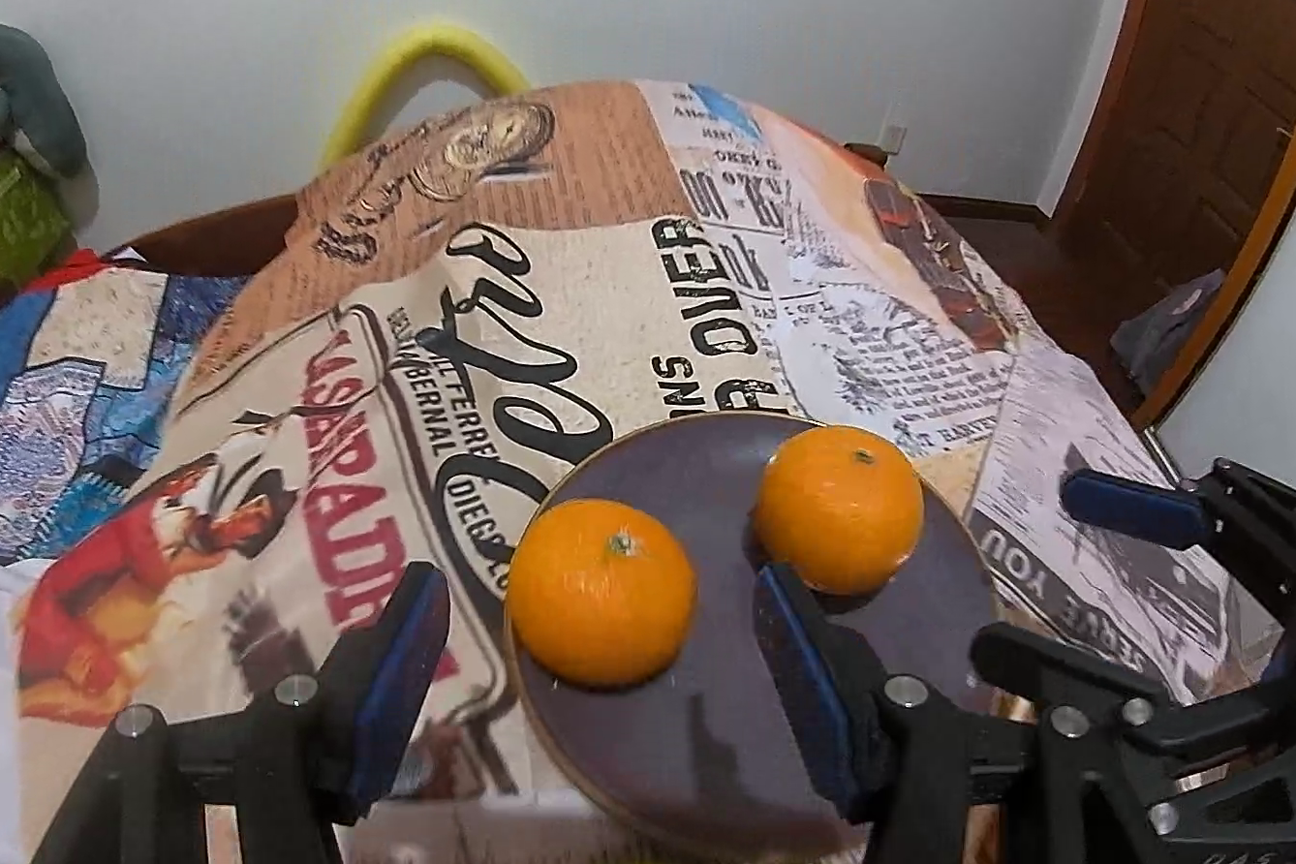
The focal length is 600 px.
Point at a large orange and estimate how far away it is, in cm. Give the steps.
Pixel: (600, 590)
Opposite edges: (512, 564), (690, 623)
Span in the image = √((690 - 512)² + (623 - 564)²) = 188 px
Real span ≈ 6.0 cm
Depth = focal length · real span / span in the image = 600 · 6.0 / 188 = 19.1 cm
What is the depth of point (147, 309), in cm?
58.6
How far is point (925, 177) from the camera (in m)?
1.612
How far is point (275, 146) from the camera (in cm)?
109.5
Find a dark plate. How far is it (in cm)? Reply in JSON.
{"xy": [691, 756], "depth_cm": 17.6}
